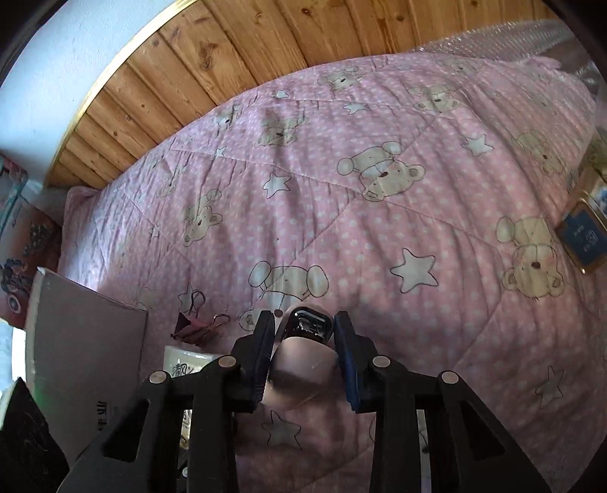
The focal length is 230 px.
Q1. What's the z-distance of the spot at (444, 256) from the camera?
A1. 12.1cm.

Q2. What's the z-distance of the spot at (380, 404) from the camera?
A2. 6.2cm.

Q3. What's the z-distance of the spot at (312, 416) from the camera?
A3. 11.2cm.

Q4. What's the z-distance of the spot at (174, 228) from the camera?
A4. 23.0cm.

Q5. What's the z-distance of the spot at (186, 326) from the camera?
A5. 13.8cm.

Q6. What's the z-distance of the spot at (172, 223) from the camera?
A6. 23.6cm.

